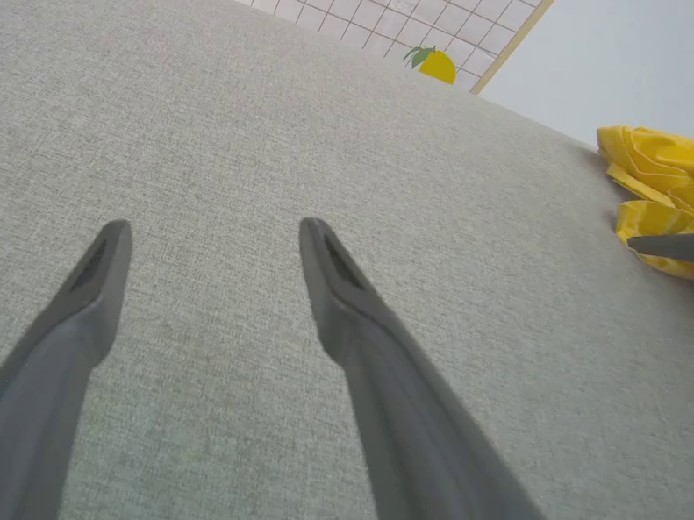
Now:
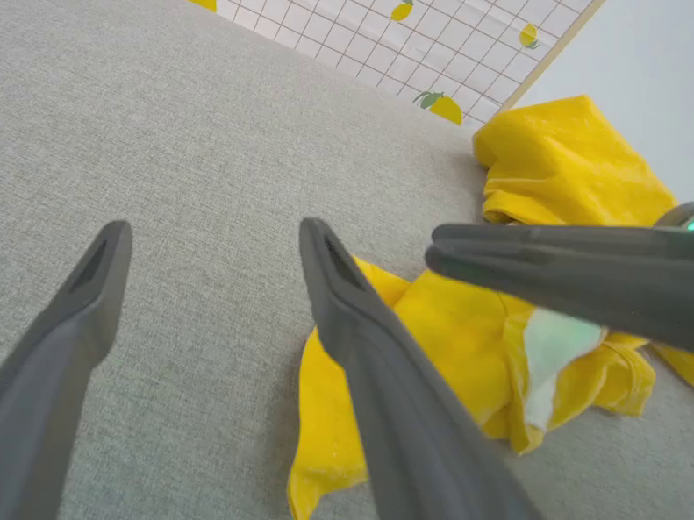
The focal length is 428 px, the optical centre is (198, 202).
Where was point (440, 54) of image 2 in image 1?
[431, 6]
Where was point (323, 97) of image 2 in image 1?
[305, 71]
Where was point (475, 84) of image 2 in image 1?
[468, 36]
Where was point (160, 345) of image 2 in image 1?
[108, 433]
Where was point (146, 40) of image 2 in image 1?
[93, 19]
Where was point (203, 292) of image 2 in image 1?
[163, 349]
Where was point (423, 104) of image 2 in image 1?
[414, 62]
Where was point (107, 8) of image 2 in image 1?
out of view
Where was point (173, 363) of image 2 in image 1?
[126, 455]
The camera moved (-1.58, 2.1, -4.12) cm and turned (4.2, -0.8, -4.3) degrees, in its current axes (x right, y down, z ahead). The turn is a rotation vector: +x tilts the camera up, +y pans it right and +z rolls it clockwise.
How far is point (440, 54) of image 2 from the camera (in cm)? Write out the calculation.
Match in image 1: (431, 6)
Lens distortion: small
Without the rotation = (431, 6) rotated by (-4.2, 0.8, 4.3) degrees = (445, 59)
Shift in x = 445 - 440 = 5 px, too small to triangulate
Depth by eye: about 83.7 cm
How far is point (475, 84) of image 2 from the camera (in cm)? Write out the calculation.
Match in image 1: (468, 36)
Lens distortion: small
Without the rotation = (468, 36) rotated by (-4.2, 0.8, 4.3) degrees = (480, 90)
Shift in y = 90 - 84 = 6 px, too small to triangulate
Depth by eye: about 85.2 cm
